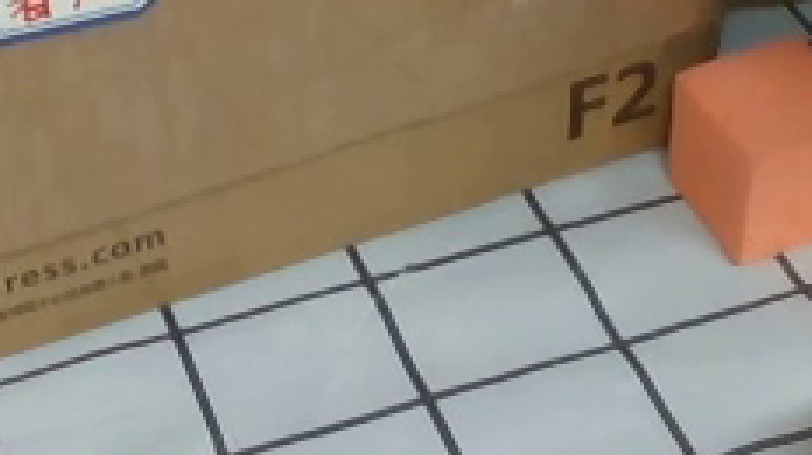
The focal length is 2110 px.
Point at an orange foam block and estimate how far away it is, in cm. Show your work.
Location: (771, 152)
Edges: (743, 54), (806, 243)
Span in the image = sqrt((806 - 743)**2 + (243 - 54)**2) = 199 px
Real span ~ 4.9 cm
Depth = focal length * real span / span in the image = 2110 * 4.9 / 199 = 52.0 cm
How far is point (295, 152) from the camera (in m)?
0.491
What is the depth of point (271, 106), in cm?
47.7
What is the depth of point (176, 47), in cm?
45.2
